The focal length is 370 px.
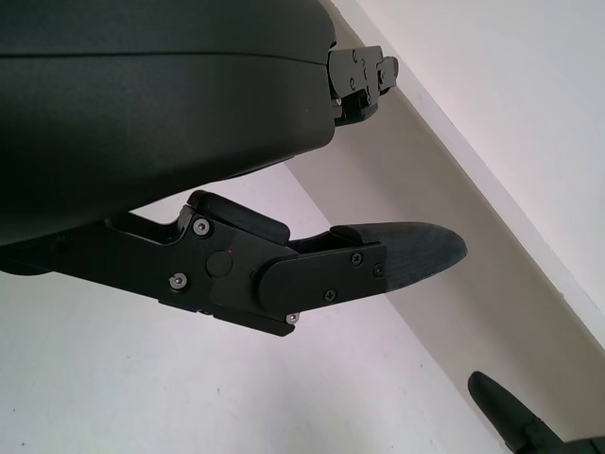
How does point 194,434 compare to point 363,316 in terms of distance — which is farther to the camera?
point 363,316

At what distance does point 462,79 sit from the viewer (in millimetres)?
387

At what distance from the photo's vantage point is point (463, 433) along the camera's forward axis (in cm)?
38.0

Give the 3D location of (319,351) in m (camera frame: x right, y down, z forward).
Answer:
(0.015, 0.103, 0.299)

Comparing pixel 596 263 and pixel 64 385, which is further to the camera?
pixel 596 263

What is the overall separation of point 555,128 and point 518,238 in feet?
0.41

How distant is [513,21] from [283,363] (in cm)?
40.3

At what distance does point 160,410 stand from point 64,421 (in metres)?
0.04

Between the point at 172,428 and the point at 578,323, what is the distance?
387 mm

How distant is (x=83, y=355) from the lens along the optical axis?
0.18 m

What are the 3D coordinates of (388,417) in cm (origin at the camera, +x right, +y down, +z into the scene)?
(7.4, 16.6, 31.5)

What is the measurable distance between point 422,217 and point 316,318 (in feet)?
0.57

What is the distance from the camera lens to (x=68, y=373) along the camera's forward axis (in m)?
0.17

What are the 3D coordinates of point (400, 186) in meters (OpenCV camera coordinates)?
(0.109, -0.041, 0.411)

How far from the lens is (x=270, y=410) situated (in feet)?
0.78

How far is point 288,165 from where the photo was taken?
1.456 feet

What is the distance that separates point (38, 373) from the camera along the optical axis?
0.540 feet

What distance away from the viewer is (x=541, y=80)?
37.7 centimetres

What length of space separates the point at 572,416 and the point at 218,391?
0.40 meters

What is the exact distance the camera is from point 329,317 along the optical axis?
329 millimetres

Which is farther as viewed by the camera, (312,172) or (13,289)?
(312,172)
